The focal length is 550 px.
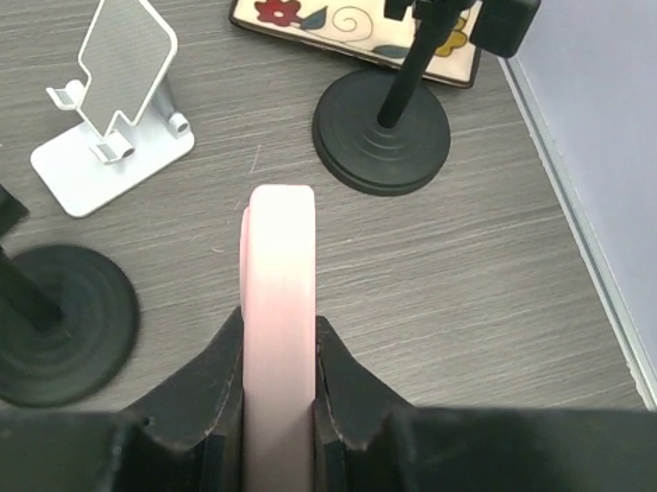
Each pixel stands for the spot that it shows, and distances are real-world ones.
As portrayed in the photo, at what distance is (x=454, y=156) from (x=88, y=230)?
0.949 feet

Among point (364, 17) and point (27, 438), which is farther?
point (364, 17)

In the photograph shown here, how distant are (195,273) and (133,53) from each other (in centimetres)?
15.0

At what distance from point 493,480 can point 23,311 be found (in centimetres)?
32.3

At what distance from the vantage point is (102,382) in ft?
1.10

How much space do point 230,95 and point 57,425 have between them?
16.96 inches

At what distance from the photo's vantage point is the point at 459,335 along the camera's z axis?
401 millimetres

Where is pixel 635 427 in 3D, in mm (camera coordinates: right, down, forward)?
(19, 11, 34)

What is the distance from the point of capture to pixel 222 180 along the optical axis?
41.0 cm

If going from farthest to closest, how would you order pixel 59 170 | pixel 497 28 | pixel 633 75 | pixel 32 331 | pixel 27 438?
pixel 633 75, pixel 59 170, pixel 32 331, pixel 497 28, pixel 27 438

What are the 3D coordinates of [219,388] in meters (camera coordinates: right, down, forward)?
(-0.018, 0.024, 0.089)

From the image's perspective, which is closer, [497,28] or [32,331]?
[497,28]

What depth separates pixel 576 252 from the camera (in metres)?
0.44

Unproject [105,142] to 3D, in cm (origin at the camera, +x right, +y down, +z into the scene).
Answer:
(-14.7, -6.8, 35.1)

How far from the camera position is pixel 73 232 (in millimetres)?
376

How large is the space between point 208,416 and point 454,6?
0.29 m

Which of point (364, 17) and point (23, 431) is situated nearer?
point (23, 431)

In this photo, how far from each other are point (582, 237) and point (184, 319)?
0.32 meters

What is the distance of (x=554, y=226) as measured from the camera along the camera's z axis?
0.45 m

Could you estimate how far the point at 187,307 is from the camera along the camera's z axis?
0.37 m

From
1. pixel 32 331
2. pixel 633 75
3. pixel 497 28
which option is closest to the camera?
pixel 497 28

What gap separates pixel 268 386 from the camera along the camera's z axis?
0.09m

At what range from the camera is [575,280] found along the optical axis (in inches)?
17.08
